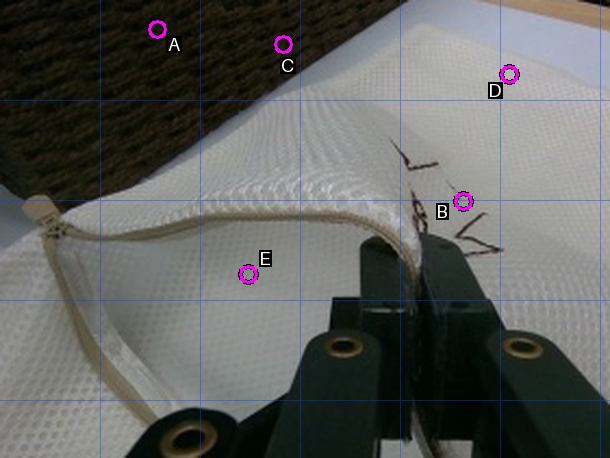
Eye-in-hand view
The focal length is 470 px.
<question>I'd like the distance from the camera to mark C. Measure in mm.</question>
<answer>320</answer>
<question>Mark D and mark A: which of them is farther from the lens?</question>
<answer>mark D</answer>
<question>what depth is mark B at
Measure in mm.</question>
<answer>234</answer>
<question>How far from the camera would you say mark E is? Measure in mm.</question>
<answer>221</answer>
